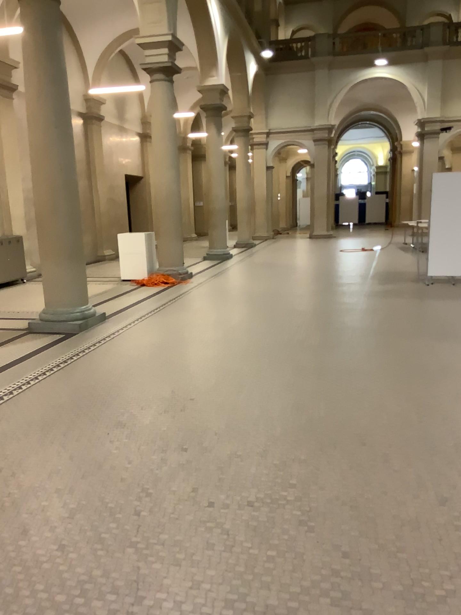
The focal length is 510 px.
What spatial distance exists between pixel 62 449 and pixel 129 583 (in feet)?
4.47

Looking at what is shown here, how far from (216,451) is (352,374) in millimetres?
1738

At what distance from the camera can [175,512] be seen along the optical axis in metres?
2.54

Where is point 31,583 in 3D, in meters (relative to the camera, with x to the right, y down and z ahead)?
(-0.82, 1.16, 2.09)

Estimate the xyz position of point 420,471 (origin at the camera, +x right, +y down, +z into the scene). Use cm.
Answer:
(106, 95, 283)

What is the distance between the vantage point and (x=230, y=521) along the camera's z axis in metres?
2.44

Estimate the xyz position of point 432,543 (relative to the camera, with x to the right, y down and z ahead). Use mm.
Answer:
(900, 1075, 2254)

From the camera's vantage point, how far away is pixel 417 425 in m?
3.40

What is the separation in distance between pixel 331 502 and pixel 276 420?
3.39 ft

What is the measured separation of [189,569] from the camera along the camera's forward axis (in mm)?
2143

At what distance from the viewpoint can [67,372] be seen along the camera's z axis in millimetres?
4754

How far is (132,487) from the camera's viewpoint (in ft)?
9.10

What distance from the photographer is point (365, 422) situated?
346cm

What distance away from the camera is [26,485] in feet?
9.27

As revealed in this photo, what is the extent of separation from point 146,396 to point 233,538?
1944 millimetres

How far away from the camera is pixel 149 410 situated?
3.83 metres
